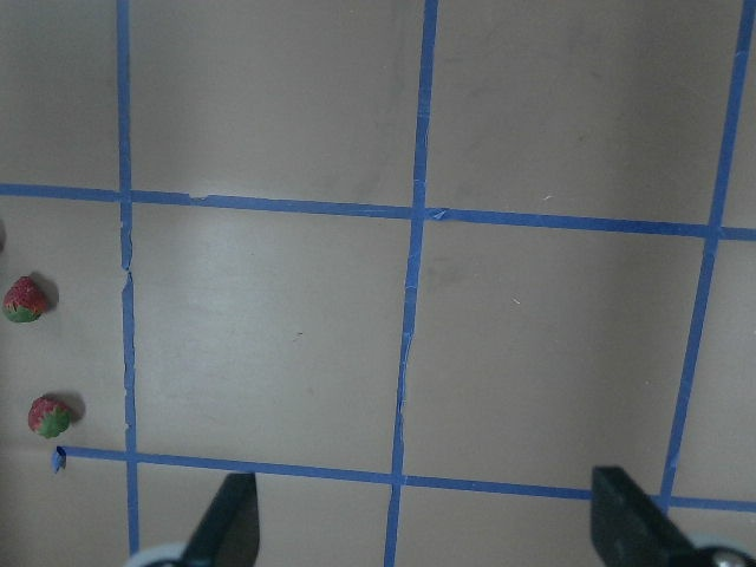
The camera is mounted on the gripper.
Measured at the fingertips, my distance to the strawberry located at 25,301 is 43cm.
